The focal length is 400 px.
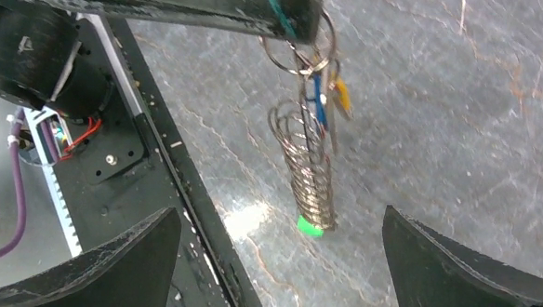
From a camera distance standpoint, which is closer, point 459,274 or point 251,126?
point 459,274

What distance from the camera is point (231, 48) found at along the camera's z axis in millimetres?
435

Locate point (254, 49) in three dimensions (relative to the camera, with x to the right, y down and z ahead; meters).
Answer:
(-0.018, -0.109, 0.428)

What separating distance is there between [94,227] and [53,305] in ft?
1.213

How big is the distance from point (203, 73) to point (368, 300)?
281 mm

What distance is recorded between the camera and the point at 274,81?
413 mm

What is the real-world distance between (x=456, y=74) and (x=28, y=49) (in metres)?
0.369

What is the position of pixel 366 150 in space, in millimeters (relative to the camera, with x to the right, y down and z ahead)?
(89, -3, 372)

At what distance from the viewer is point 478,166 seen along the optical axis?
0.345 m

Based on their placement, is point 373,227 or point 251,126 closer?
point 373,227

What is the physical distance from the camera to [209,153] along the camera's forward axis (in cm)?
40.7

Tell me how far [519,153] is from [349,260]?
0.176 metres

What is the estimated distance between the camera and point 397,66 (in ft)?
1.271

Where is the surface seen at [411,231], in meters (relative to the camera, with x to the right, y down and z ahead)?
(0.041, 0.023, 0.115)

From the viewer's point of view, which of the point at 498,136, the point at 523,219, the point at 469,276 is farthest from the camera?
the point at 498,136

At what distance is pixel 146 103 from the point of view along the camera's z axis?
44.0 cm

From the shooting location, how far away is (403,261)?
122 millimetres

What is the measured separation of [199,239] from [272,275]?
0.262 ft

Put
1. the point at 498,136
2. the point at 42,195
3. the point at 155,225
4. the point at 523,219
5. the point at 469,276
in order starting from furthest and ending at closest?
the point at 42,195 → the point at 498,136 → the point at 523,219 → the point at 155,225 → the point at 469,276

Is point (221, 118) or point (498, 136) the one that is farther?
point (221, 118)

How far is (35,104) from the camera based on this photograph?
0.360 metres

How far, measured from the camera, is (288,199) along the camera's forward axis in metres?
0.376

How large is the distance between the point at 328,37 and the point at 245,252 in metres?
0.229
